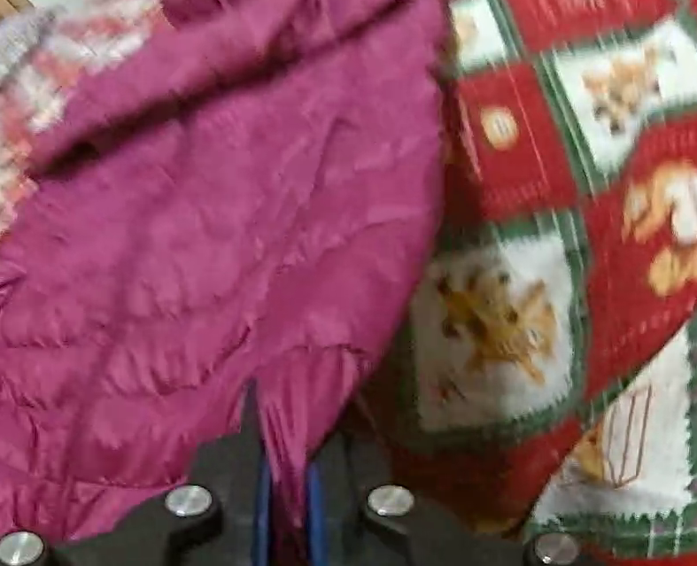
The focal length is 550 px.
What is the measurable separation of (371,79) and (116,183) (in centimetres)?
21.7

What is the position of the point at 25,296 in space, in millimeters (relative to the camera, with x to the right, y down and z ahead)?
(-238, 12, 352)

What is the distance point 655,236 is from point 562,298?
5.5 cm

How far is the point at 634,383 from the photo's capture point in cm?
13.7

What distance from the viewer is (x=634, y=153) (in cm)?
18.9

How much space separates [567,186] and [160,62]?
13.67 inches

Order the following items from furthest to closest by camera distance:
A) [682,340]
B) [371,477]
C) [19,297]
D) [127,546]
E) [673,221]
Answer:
[19,297] > [673,221] > [682,340] > [371,477] > [127,546]

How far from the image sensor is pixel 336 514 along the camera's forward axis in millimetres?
82

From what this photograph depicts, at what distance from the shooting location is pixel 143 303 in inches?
11.33

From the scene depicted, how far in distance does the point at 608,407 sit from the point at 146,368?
206 mm

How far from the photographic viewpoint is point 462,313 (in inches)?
9.07

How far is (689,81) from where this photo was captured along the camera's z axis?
0.183 meters

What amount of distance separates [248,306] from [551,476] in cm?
14.9

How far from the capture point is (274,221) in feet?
0.886

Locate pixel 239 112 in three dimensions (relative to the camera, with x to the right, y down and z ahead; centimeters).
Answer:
(-7.3, -11.7, 35.5)

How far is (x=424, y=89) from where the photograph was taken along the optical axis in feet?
0.849

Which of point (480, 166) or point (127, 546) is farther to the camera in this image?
point (480, 166)

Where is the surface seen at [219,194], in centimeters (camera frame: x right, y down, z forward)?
(-7.7, -5.3, 31.7)

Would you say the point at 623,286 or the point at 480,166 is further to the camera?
the point at 480,166

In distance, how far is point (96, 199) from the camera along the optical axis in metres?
0.388

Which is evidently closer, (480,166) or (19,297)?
(480,166)

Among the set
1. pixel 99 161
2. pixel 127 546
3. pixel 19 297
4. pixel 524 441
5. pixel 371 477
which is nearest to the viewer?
pixel 127 546

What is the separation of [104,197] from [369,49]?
0.227m
